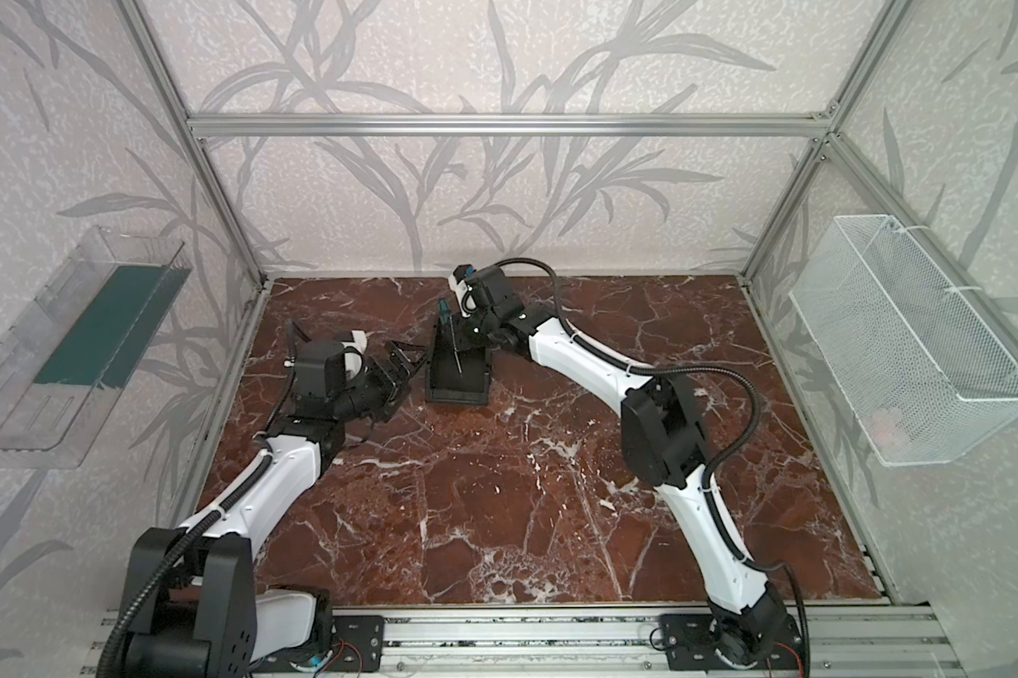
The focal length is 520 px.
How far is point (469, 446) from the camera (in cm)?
95.9
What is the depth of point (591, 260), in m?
1.255
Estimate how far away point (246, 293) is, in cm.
126.2
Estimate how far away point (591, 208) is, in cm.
114.5
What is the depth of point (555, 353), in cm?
70.9
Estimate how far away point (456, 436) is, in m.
0.970
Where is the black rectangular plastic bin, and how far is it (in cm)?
(474, 394), 98.0 cm
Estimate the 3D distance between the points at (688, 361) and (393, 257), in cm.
70.8
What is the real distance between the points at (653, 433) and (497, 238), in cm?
70.9
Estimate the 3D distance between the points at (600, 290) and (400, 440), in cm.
57.7
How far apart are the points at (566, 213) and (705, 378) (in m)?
0.458
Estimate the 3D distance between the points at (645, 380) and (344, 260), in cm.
85.1
